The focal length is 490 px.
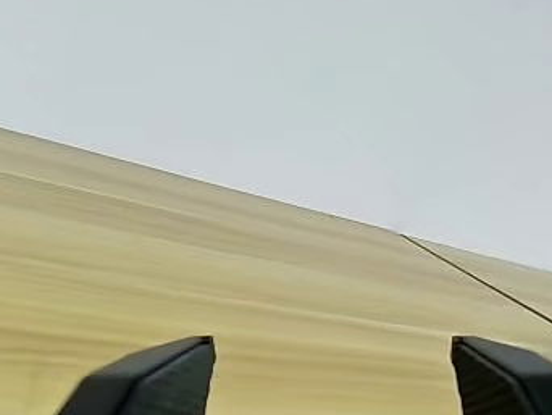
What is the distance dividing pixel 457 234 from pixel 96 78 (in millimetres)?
475

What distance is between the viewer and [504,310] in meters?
0.466

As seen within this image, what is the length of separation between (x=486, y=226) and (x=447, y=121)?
6.18 inches

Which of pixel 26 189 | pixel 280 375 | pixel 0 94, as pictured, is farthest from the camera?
pixel 0 94

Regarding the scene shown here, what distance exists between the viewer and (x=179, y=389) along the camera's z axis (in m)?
0.083

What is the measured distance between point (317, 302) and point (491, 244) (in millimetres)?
422

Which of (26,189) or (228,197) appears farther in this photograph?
(228,197)

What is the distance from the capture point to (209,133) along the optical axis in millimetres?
602

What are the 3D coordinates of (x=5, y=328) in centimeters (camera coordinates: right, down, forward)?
(-12.1, 5.5, 23.1)

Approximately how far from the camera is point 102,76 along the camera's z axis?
579mm

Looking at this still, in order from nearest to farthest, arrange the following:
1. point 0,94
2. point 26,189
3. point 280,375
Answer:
point 280,375 < point 26,189 < point 0,94

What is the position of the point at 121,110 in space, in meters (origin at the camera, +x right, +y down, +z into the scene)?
(-0.165, -0.101, 0.588)

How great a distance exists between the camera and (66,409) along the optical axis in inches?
2.63

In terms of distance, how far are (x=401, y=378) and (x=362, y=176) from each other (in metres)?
0.385

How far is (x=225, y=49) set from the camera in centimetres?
58.2

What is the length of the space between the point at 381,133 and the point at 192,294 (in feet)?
1.270

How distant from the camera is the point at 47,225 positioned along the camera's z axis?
35.9 cm

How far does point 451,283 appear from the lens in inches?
19.80

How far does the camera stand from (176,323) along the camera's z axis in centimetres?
27.3

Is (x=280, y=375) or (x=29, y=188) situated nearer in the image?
(x=280, y=375)

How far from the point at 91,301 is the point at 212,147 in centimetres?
35.3

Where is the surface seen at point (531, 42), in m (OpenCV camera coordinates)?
(0.310, -0.197, 0.609)
